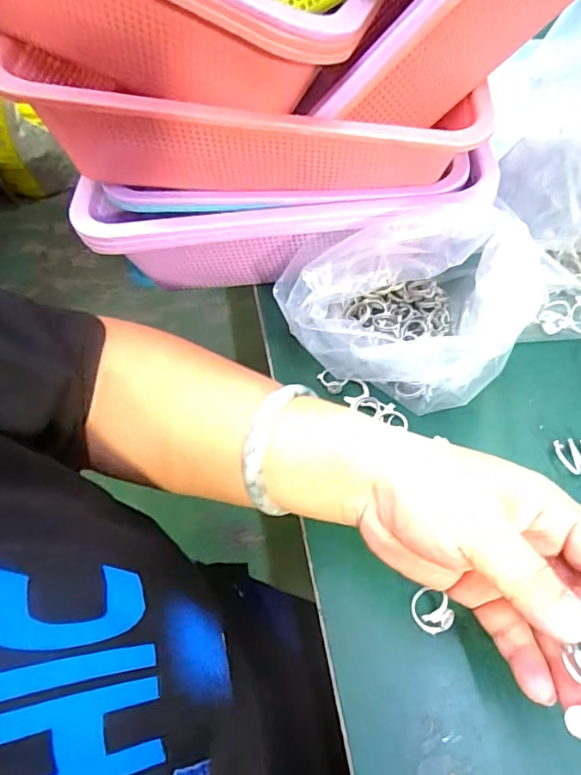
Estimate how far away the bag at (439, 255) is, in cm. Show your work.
Edge pixels: (273, 295), (546, 295)
Physical span ≈ 18.3 cm
Apparent span = 546 − 273 = 273 px
Focal length ≈ 490 px
Distance = focal length × physical span ÷ apparent span = 490 × 18.3 ÷ 273 = 32.8 cm
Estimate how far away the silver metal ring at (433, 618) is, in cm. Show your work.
Edge pixels: (428, 588), (428, 634)
Physical span ≈ 2.5 cm
Apparent span = 634 − 588 = 46 px
Distance = focal length × physical span ÷ apparent span = 490 × 2.5 ÷ 46 = 26.6 cm
